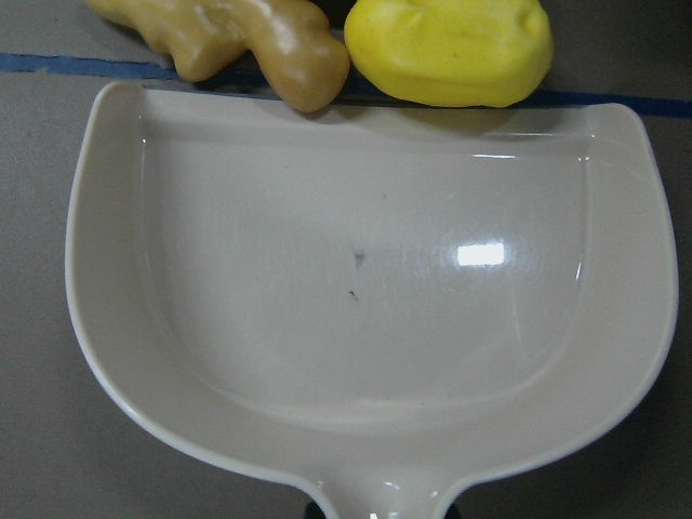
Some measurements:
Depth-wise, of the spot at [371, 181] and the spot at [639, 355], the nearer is the spot at [639, 355].
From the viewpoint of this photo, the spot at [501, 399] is 8.5 inches away.
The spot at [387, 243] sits 9.2 inches from the camera.
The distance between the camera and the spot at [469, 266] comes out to 9.2 inches.
